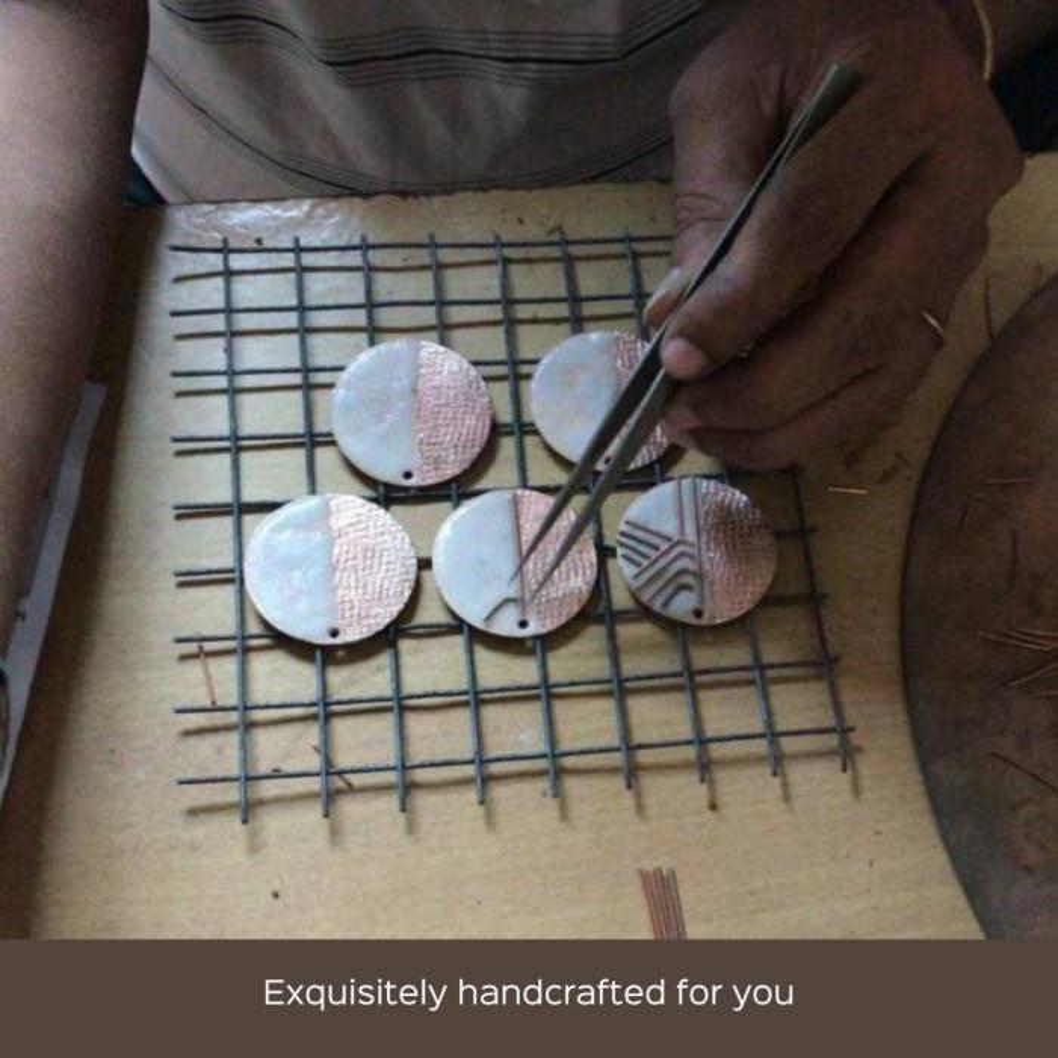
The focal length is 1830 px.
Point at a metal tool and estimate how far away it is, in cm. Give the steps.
Pixel: (647, 371)
Opposite edges: (534, 588), (842, 62)
Apparent size = sqrt((842 - 534)**2 + (588 - 62)**2) = 610 px
Actual size ~ 13.0 cm
Distance from the camera = focal length * actual size / apparent size = 1830 * 13.0 / 610 = 39.0 cm
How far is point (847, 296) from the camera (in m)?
0.403
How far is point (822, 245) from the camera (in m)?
0.391
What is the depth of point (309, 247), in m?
0.462
